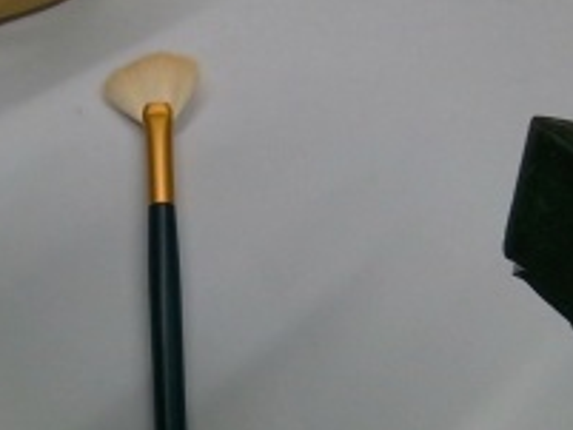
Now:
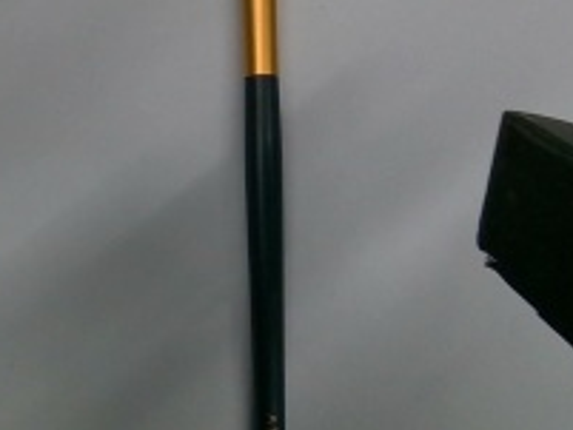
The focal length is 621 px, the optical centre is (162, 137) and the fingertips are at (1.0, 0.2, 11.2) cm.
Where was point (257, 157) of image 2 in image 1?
[160, 256]
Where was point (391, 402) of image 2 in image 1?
out of view
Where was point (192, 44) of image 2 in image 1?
[106, 185]
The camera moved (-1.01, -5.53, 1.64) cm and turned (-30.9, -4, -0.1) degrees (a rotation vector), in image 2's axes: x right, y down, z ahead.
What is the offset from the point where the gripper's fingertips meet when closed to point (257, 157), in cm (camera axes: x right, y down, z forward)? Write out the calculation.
Same point in image 1: (160, 256)
Lens distortion: small
Corrected for the turn = (160, 256) rotated by (30.9, 4, 0.1) degrees = (206, -90)
Parallax in y = -90 - 157 = -247 px
Pixels from centre = -90 - 137 = -227 px
Depth = (focal length × move down - pixels from centre × move ahead) / parallax = (621 × (-5.53) - (-227) × 1.64) / (-247) = (-3434.13 - (-372.28)) / (-247) = -3061.85 / (-247) = 12.4 cm
Right of the camera = (x - centre x) × depth / focal length = (257 - 162) × 12.4 / 621 = 1.9 cm
Down from the camera = (y - centre y) × depth / focal length = (157 - 137) × 12.4 / 621 = 0.4 cm
Offset = (right, down, depth) - fingertips = (1.9, 0.4, 12.4) - (1.0, 0.2, 11.2) = (0.9, 0.2, 1.2) cm
Between the fingers? maybe
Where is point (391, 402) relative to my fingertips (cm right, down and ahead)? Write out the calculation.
Same point in image 1: out of view, so can't triangulate
Depth by eye ≈ 12.9 cm
Right of the camera = (x - centre x) × depth / focal length = (391 - 162) × 12.9 / 621 = 4.8 cm
Down from the camera = (y - centre y) × depth / focal length = (402 - 137) × 12.9 / 621 = 5.5 cm
Offset = (right, down, depth) - fingertips = (4.8, 5.5, 12.9) - (1.0, 0.2, 11.2) = (3.8, 5.3, 1.7) cm
Between the fingers? no
